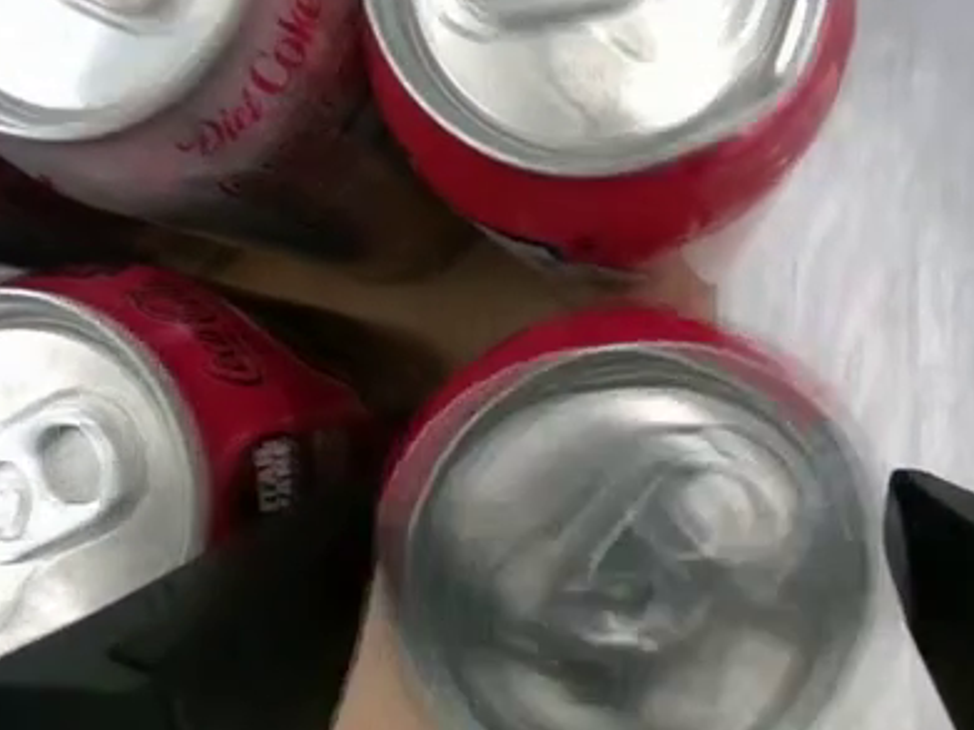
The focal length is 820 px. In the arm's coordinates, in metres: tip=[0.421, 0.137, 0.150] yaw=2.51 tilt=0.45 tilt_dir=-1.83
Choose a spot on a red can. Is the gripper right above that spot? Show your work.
Red can: pixel (619, 594)
Spot straight below the gripper: (632, 530)
Error right in the picture ≈ 0.001 m
Error up in the picture ≈ -0.006 m
Picture right, in the arm's axes = (cos(yaw), sin(yaw)) = (cos(2.51), sin(2.51)) = (-0.807, 0.590)
Picture up, in the arm's axes = (-sin(yaw), cos(yaw)) = (-0.590, -0.807)
Move = error right · picture right + error up · picture up = 0.001 · (-0.807, 0.590) + (-0.006) · (-0.590, -0.807) = (0.003, 0.005) m
Goal = tip + move = (0.421, 0.137) + (0.003, 0.005) = (0.424, 0.142) m
Distance to move = √(0.003² + 0.005²) = 0.006 m
Lined up (within 0.02 m)? 0.006 < 0.02, so yes
